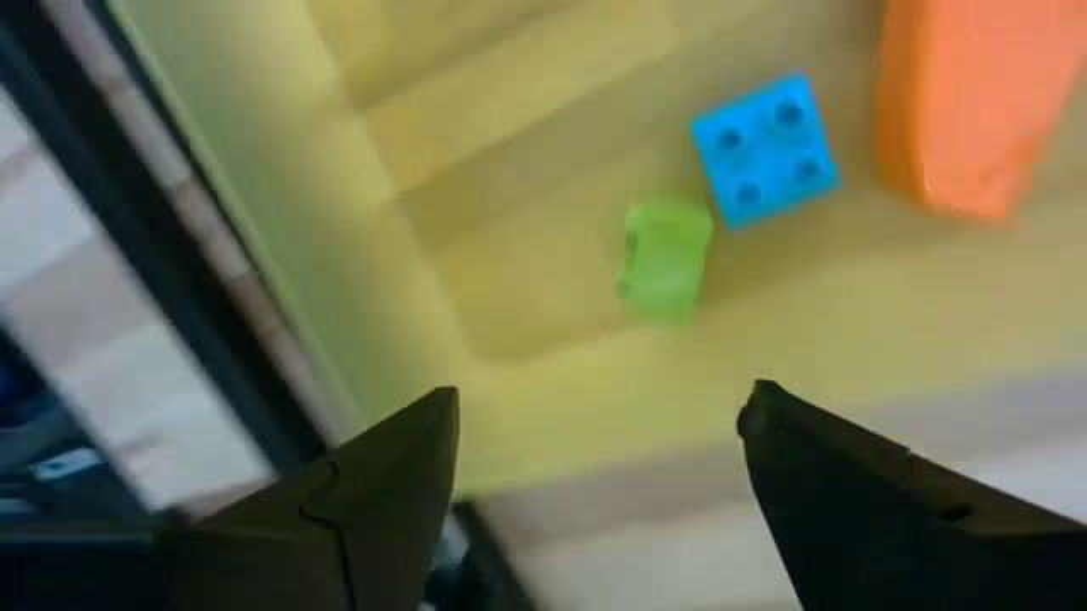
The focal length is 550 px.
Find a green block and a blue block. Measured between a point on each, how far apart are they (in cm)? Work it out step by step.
Green block: at (666, 258), depth ≈ 15.8 cm
Blue block: at (766, 148), depth ≈ 14.7 cm
Difference across the image ≈ 3.8 cm
Depth difference = 15.8 − 14.7 = 1.1 cm
Total distance = √(difference across the image² + depth difference²) = √(3.8² + 1.1²) = 4.0 cm
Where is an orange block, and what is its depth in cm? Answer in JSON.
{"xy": [960, 102], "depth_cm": 12.8}
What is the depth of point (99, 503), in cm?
30.9
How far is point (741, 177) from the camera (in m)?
0.152
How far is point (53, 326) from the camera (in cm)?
26.5
